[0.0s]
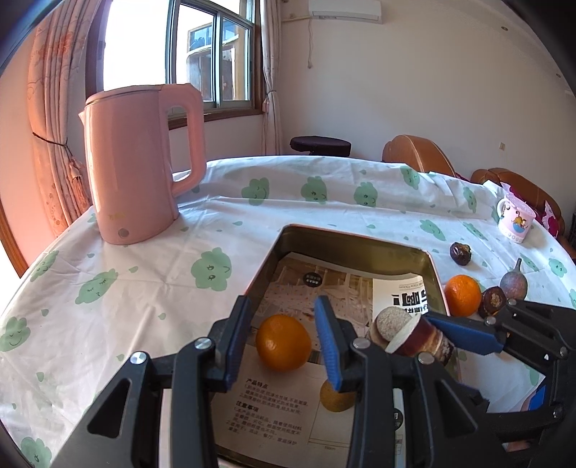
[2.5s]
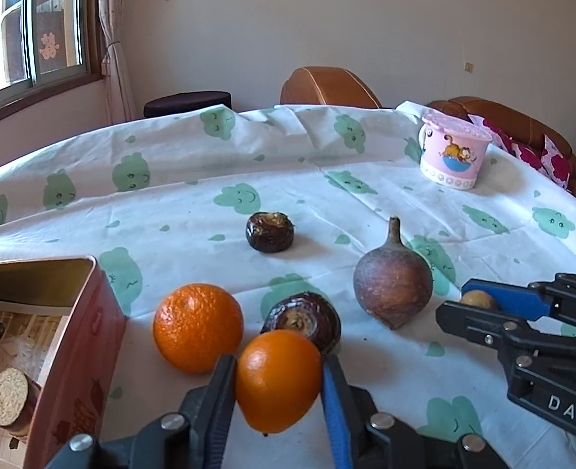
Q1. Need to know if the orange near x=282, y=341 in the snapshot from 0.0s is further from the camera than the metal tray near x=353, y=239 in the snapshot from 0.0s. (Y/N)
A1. N.

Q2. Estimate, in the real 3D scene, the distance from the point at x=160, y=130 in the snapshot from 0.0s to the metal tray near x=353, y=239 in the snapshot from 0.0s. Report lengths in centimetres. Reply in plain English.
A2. Taking depth into account, the point at x=160, y=130 in the snapshot from 0.0s and the metal tray near x=353, y=239 in the snapshot from 0.0s are 27.5 cm apart.

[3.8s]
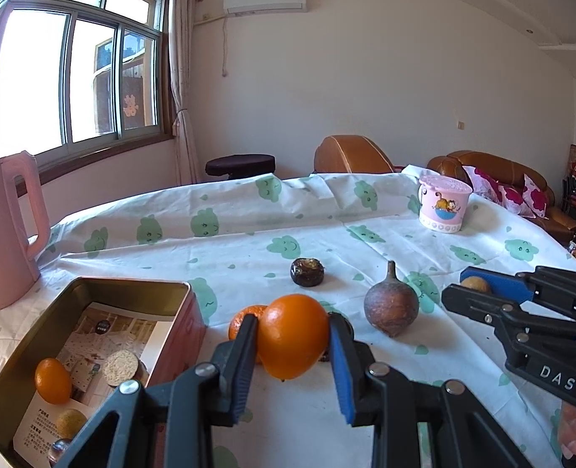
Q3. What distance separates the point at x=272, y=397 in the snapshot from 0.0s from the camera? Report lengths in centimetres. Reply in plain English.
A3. The estimated depth of the point at x=272, y=397 in the snapshot from 0.0s from the camera is 12.1 cm.

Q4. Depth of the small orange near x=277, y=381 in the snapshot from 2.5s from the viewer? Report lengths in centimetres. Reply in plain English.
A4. Relative to the camera, the small orange near x=277, y=381 in the snapshot from 2.5s sits at a depth of 9.6 cm.

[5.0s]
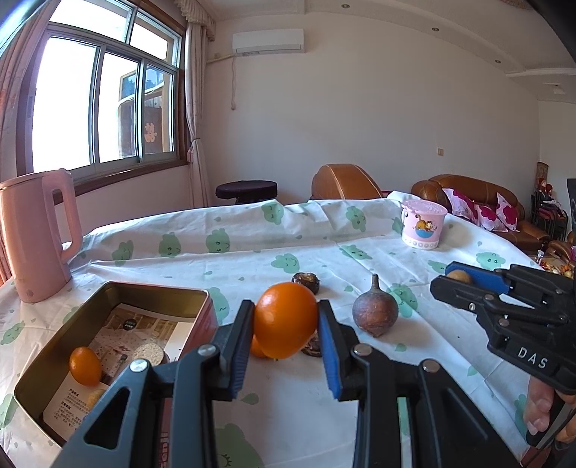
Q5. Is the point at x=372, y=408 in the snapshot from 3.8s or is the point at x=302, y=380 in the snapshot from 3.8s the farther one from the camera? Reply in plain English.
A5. From the camera's viewpoint, the farther of the point at x=372, y=408 in the snapshot from 3.8s and the point at x=302, y=380 in the snapshot from 3.8s is the point at x=302, y=380 in the snapshot from 3.8s.

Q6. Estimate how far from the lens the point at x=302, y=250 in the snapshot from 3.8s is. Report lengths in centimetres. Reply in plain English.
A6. Relative to the camera, the point at x=302, y=250 in the snapshot from 3.8s sits at a depth of 33.8 cm.

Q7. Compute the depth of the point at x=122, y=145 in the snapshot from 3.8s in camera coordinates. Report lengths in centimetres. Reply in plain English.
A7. Relative to the camera, the point at x=122, y=145 in the snapshot from 3.8s sits at a depth of 138.1 cm.

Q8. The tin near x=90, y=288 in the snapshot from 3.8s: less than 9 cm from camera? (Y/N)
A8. N.

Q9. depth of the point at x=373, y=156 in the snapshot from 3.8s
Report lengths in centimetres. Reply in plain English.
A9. The depth of the point at x=373, y=156 in the snapshot from 3.8s is 132.3 cm.

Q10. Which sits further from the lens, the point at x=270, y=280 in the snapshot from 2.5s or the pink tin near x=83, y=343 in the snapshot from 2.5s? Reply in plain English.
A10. Between the pink tin near x=83, y=343 in the snapshot from 2.5s and the point at x=270, y=280 in the snapshot from 2.5s, the more distant from the lens is the point at x=270, y=280 in the snapshot from 2.5s.

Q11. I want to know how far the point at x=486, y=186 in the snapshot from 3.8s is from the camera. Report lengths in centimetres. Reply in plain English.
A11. Along the camera's viewing axis, the point at x=486, y=186 in the snapshot from 3.8s is 172.2 cm out.

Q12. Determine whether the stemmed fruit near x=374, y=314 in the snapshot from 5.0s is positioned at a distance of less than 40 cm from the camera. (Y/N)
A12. Y.

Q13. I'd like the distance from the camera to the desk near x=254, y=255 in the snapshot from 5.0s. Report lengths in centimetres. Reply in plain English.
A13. From the look of it, the desk near x=254, y=255 in the snapshot from 5.0s is 38.6 cm from the camera.

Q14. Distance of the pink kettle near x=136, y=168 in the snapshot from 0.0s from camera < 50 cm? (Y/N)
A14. Y.

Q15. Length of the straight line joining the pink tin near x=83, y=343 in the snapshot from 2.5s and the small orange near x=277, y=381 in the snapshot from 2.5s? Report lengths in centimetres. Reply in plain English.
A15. Taking depth into account, the pink tin near x=83, y=343 in the snapshot from 2.5s and the small orange near x=277, y=381 in the snapshot from 2.5s are 9.2 cm apart.

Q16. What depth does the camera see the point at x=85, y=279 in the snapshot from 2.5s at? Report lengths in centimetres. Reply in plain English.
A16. The camera sees the point at x=85, y=279 in the snapshot from 2.5s at a depth of 15.2 cm.

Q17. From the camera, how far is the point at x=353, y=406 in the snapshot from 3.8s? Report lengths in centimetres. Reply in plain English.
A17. The distance from the camera to the point at x=353, y=406 in the snapshot from 3.8s comes out to 6.2 cm.

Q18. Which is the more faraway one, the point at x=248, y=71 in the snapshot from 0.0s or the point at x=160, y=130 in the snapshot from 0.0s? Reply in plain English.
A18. Seen from the camera, of the point at x=248, y=71 in the snapshot from 0.0s and the point at x=160, y=130 in the snapshot from 0.0s the further one is the point at x=248, y=71 in the snapshot from 0.0s.

